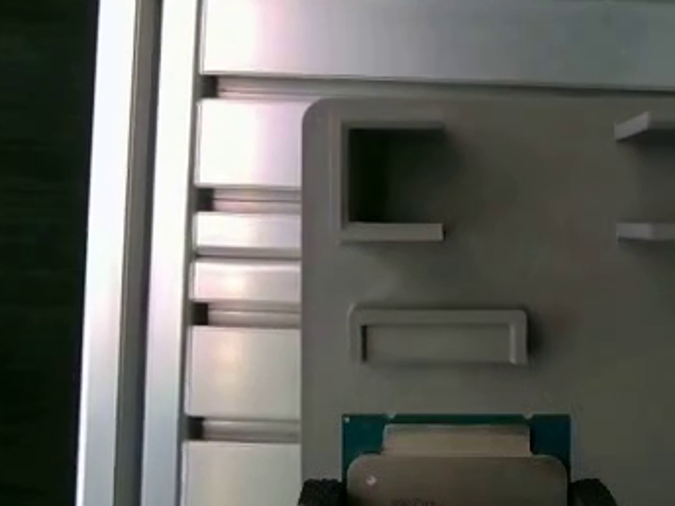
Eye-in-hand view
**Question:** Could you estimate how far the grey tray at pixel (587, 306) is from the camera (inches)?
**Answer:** 10.2 inches.

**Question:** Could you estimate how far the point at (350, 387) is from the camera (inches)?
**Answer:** 10.6 inches.

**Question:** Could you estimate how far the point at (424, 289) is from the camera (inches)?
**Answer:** 10.4 inches.

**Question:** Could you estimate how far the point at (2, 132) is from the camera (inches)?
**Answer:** 46.8 inches.

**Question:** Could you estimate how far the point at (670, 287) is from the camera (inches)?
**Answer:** 10.1 inches.

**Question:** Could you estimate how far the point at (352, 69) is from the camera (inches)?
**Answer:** 10.6 inches.

